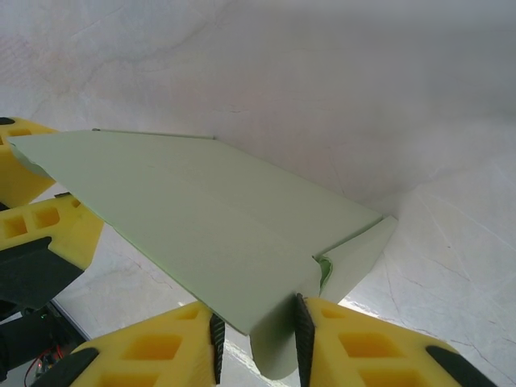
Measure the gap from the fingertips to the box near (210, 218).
4.0cm.

